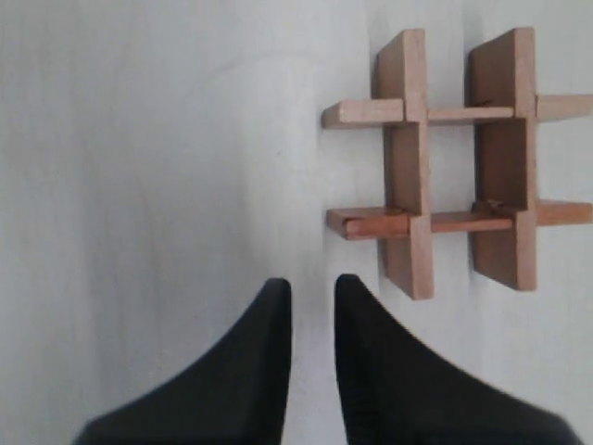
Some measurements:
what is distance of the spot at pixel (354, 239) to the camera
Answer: roughly 13.4 centimetres
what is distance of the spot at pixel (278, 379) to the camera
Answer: roughly 8.6 centimetres
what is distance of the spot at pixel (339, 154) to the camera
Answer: roughly 15.3 centimetres
